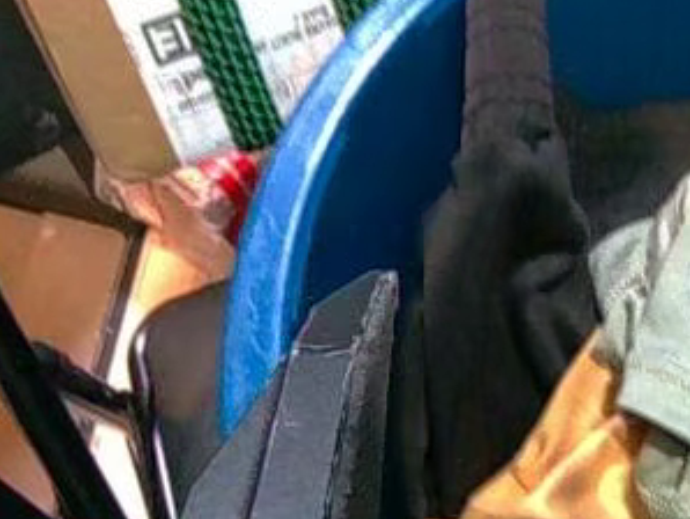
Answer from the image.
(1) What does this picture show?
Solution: A close view of a dark gripper finger by the rim of a blue container holding black, orange and pale grey-green fabric, with cardboard and other clutter behind it.
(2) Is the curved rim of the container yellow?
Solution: No, it's blue.
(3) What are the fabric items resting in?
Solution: A blue plastic container
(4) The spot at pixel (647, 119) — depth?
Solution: Approx. 27.3 centimeters.
